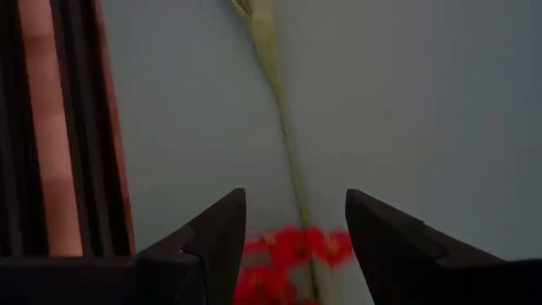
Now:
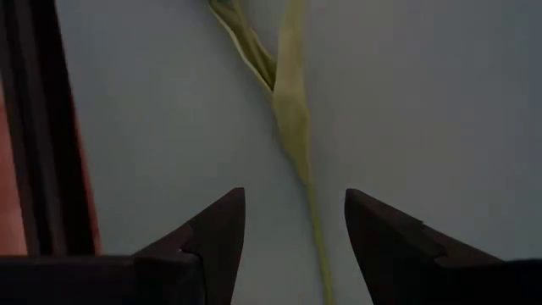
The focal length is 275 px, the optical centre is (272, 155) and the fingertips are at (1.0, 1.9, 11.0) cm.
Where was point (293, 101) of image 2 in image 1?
[264, 21]
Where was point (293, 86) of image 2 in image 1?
[264, 11]
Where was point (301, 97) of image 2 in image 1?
[270, 18]
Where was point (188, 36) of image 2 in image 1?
out of view
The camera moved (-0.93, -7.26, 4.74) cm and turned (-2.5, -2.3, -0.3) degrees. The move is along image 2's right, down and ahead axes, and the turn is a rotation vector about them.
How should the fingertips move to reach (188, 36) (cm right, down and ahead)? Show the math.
In image 1: out of view, so can't triangulate
Depth ≈ 16.7 cm
Right of the camera = (x - centre x) × depth / focal length = (188 - 272) × 16.7 / 275 = -5.1 cm
Down from the camera = (y - centre y) × depth / focal length = (36 - 155) × 16.7 / 275 = -7.2 cm
From the fingertips = (right, down, depth) - fingertips = (-5.1, -7.2, 16.7) - (1.0, 1.9, 11.0) = (-6.1, -9.1, 5.7) cm
Between the fingers? no
